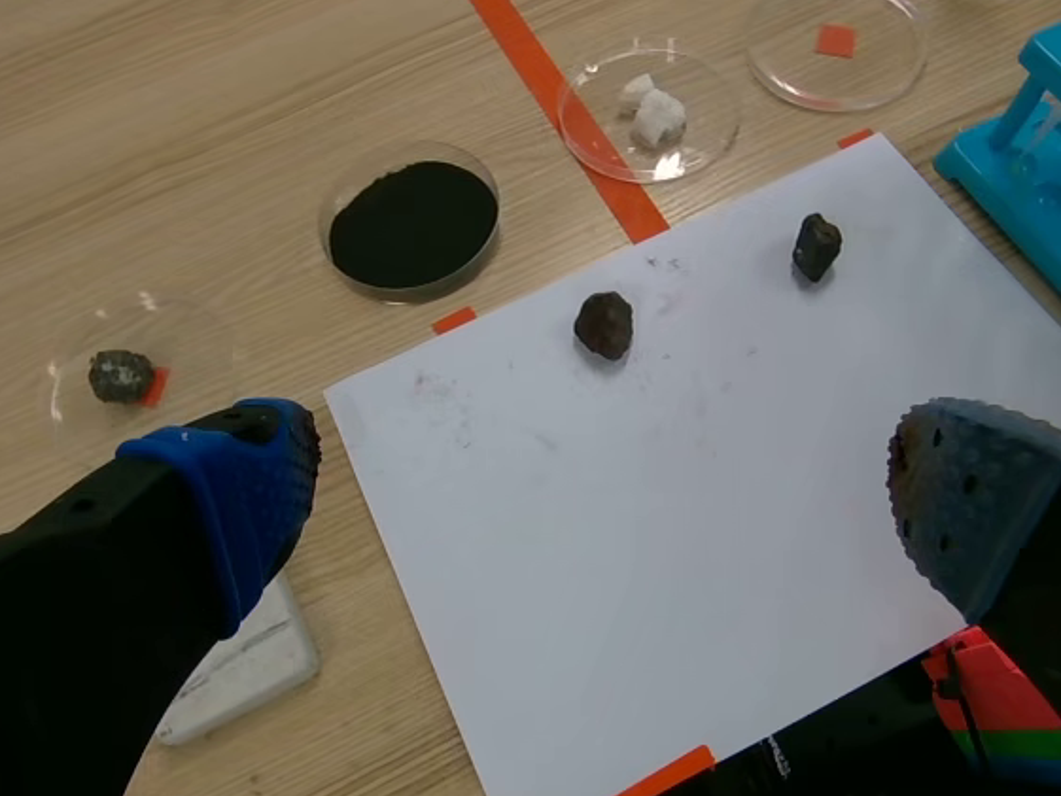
Am I right that the small dark brown rock at (604, 322) is wider than 50 millimeters? Write 1 for yes and 0 for no.

0

